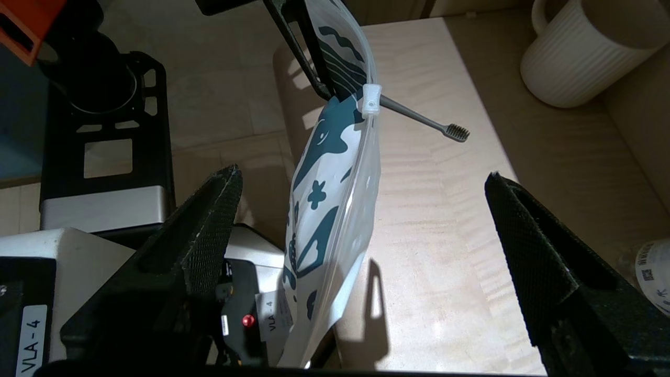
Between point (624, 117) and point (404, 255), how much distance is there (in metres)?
0.302

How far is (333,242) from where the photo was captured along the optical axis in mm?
124

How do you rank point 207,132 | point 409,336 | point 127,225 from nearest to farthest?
point 409,336 < point 127,225 < point 207,132

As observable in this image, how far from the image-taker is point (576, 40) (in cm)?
32.3

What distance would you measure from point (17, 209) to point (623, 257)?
4.872ft

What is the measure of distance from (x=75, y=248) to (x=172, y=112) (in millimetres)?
1129

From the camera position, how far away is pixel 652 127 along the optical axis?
34.7cm

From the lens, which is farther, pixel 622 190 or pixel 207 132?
pixel 207 132

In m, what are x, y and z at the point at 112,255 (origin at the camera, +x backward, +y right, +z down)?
(-0.267, -0.177, 0.054)

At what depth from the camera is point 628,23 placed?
33.2cm

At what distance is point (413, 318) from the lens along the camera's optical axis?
289 mm

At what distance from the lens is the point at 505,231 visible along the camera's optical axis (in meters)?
0.105

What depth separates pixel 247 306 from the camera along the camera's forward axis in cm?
75.8

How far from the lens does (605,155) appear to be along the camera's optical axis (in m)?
0.368

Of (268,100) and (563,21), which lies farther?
(268,100)

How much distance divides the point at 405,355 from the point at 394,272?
68 millimetres

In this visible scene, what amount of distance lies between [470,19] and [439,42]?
0.200 ft

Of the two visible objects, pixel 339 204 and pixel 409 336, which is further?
pixel 409 336

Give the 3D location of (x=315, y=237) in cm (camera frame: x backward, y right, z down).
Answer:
(-13.1, -0.8, 1.9)

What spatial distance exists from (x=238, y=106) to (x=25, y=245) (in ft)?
3.670

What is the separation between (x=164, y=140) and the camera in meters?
0.482

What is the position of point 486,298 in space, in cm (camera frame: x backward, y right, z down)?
(-30.0, 13.5, 10.0)

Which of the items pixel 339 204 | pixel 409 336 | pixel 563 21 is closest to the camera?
pixel 339 204
